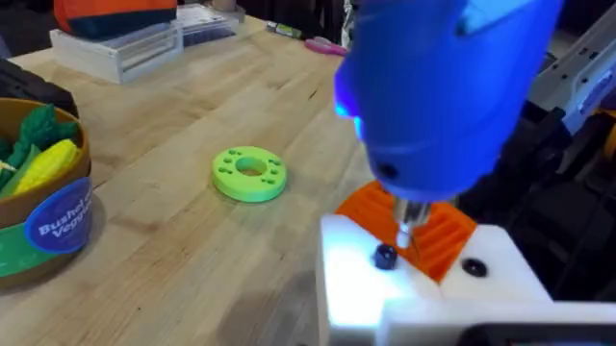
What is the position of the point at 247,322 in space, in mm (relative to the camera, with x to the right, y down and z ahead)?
(-47, 120, 288)

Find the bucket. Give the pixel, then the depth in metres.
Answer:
(43, 216), 0.242 metres

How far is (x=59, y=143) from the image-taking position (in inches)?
10.04

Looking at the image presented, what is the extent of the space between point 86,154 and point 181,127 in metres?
0.223

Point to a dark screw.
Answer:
(386, 255)

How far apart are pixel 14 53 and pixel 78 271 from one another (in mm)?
2615

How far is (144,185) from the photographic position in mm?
386

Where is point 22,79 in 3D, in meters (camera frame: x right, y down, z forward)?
(-0.314, -0.108, 0.390)

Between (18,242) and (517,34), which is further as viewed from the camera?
(18,242)

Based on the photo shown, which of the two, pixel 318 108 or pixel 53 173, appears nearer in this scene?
pixel 53 173

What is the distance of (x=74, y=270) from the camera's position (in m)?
0.293

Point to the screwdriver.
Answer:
(438, 96)

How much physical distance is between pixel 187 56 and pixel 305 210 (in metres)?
0.446

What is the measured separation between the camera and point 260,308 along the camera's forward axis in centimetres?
30.0

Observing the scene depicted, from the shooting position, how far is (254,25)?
0.918m

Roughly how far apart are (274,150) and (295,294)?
0.227 m

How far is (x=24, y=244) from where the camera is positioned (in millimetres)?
243

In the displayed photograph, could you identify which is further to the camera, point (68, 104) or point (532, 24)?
point (68, 104)

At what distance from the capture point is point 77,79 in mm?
529

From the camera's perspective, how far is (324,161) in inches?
19.46
